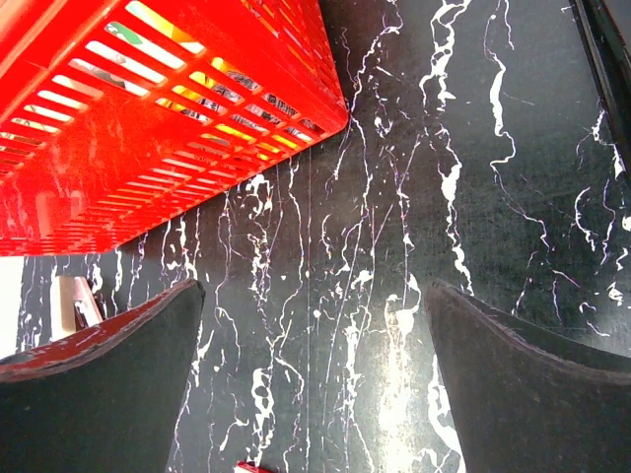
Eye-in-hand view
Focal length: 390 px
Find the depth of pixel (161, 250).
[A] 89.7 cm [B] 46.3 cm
B
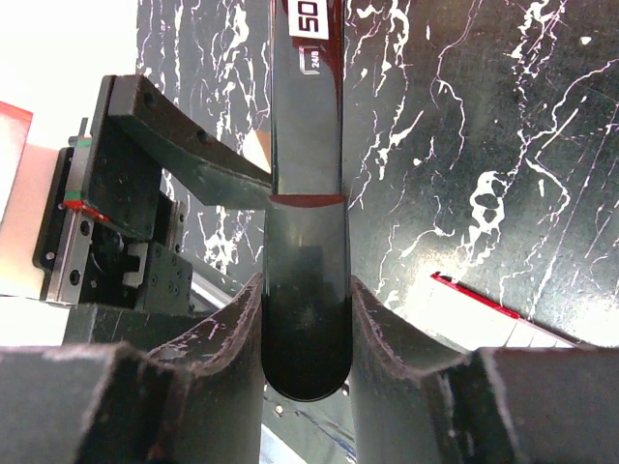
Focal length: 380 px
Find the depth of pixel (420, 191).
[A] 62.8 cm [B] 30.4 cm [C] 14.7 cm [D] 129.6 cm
B
